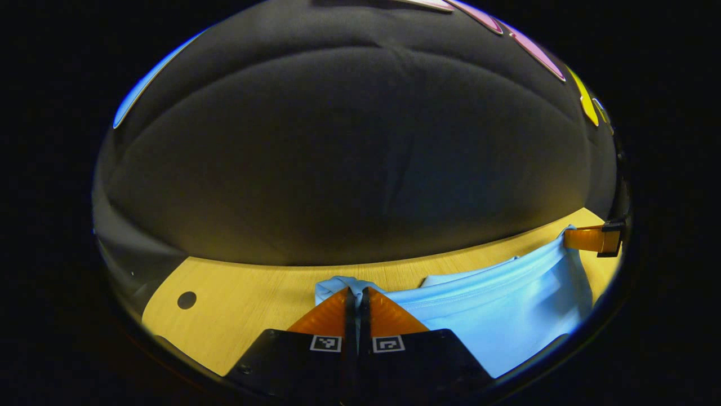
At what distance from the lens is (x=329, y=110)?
95 mm

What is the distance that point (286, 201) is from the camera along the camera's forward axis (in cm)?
14.8

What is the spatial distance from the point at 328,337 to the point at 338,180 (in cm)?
11.9

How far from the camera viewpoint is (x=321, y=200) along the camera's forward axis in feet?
0.49

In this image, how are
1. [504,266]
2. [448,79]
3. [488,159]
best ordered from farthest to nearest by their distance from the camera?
[504,266], [488,159], [448,79]

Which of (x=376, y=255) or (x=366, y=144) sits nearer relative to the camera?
(x=366, y=144)

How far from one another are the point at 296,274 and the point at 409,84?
0.26 meters

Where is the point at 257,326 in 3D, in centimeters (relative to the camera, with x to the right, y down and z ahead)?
(-11.9, 15.8, 13.8)

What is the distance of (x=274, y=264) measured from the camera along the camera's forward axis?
0.739 ft

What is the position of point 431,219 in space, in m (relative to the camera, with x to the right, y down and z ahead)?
(0.073, 0.015, 0.173)

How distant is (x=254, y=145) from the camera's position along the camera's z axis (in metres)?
0.11

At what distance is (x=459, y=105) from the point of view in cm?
9.1

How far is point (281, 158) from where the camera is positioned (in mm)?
119

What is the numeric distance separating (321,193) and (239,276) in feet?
0.70

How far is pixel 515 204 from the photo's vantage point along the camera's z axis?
0.17 metres

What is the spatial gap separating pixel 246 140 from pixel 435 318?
254 millimetres

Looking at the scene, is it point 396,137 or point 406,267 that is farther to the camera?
point 406,267

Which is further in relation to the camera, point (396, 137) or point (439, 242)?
point (439, 242)

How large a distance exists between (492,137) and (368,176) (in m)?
0.11

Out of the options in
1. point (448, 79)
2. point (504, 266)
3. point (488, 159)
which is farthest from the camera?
point (504, 266)

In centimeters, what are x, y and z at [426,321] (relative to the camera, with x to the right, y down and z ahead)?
(7.0, 13.6, 14.3)

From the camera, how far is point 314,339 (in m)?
0.06

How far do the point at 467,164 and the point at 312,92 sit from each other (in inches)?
5.20
